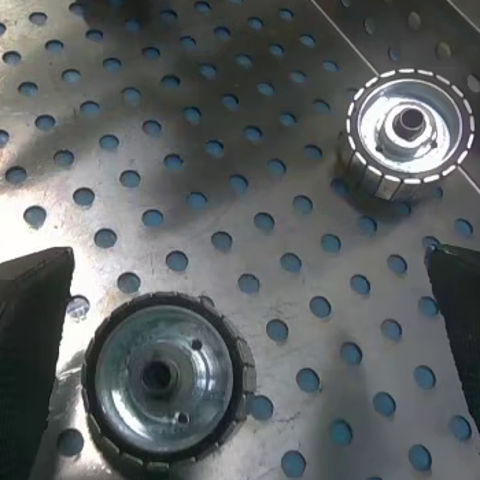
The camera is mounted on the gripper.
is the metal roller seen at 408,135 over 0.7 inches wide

Yes.

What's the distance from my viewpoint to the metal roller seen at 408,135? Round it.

7 inches.

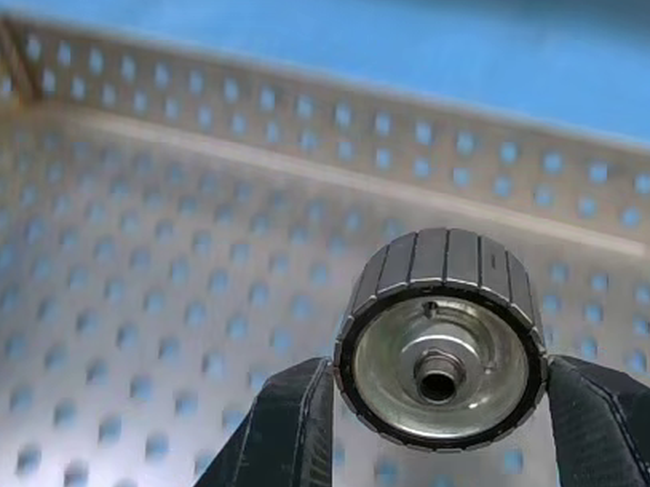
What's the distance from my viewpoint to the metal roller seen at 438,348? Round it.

4 inches.

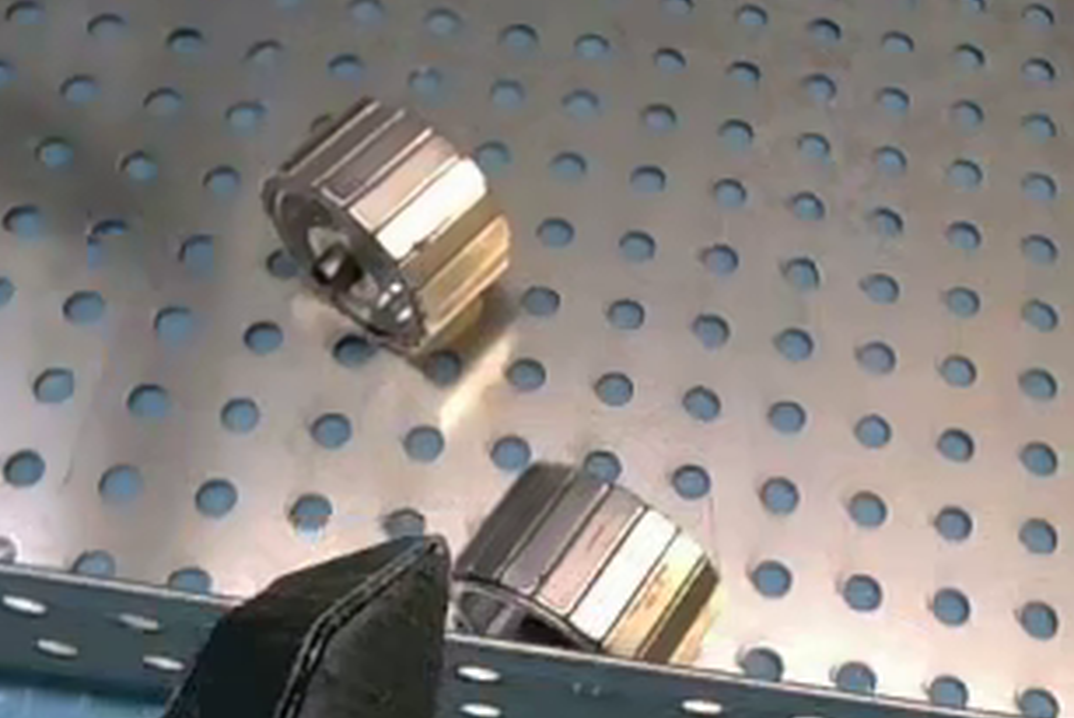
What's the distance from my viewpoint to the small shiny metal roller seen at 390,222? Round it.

8 inches.

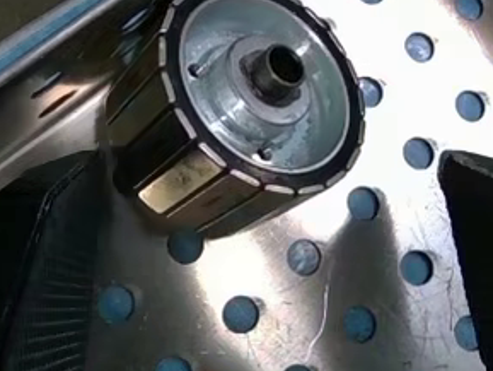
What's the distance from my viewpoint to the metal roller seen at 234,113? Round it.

4 inches.

